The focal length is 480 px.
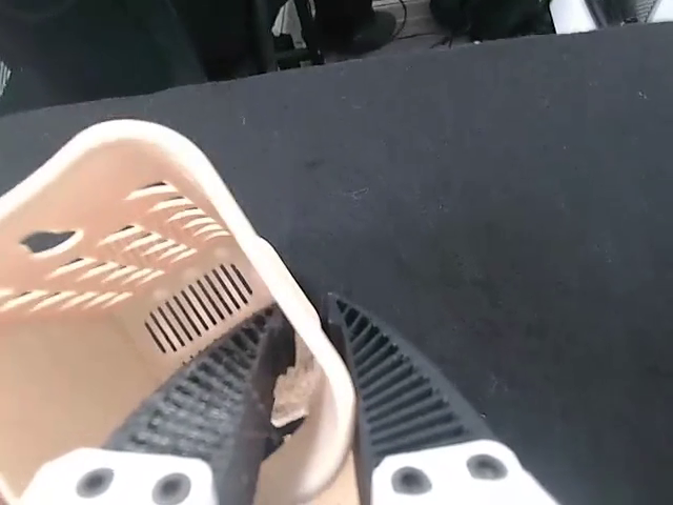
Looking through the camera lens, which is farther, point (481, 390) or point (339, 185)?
point (339, 185)

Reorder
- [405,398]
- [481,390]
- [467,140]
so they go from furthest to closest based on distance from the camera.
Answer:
[467,140] > [481,390] > [405,398]

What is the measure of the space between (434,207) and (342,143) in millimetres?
66

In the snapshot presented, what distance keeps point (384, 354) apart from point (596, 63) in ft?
0.743

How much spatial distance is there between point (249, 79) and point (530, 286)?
0.209m

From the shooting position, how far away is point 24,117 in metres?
0.339

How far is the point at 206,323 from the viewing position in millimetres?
215

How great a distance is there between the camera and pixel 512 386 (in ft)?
0.653

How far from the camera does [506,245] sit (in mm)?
223

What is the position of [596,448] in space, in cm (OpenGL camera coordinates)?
(10.3, -7.8, -18.4)

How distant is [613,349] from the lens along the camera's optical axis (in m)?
0.196

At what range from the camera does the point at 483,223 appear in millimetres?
230

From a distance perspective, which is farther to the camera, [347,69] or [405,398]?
[347,69]

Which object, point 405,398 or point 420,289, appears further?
point 420,289

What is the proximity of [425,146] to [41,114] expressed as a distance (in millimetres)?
269

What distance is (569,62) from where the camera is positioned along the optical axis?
0.255 meters

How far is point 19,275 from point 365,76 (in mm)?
210

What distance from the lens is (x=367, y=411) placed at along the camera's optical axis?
92 mm

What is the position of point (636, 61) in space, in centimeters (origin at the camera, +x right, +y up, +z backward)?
(15.8, 9.5, -24.6)

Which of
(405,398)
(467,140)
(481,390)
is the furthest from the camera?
(467,140)

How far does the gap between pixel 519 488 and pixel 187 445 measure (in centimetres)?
5.5

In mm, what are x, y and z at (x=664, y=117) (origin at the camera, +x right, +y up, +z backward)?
(161, 62, -230)

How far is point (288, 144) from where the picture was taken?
27.6cm
